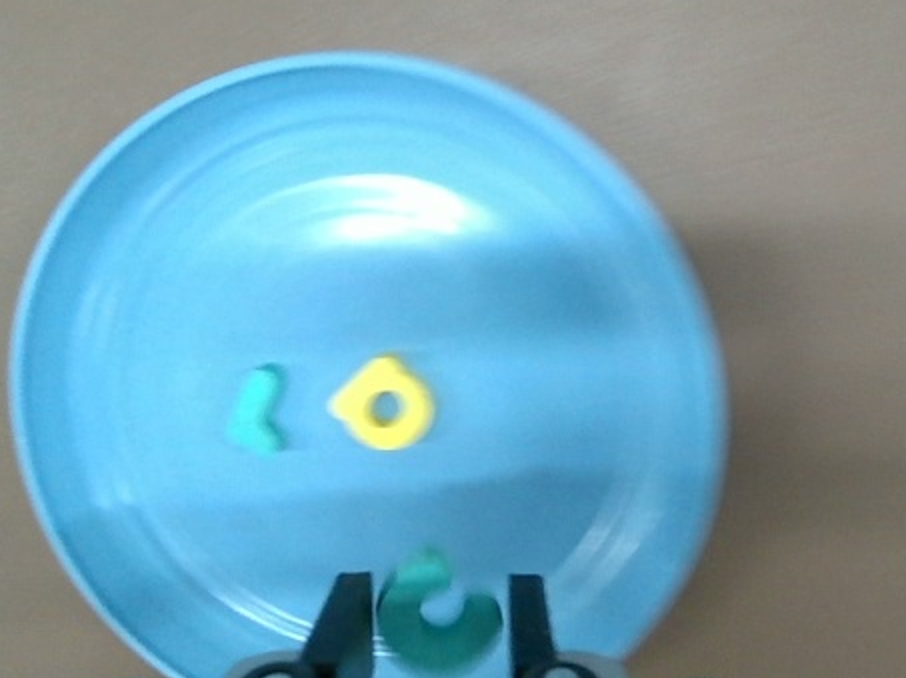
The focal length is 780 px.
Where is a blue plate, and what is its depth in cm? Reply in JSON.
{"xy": [317, 217], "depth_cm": 22.0}
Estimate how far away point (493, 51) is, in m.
0.21
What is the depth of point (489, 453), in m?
0.23
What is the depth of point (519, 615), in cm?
14.1
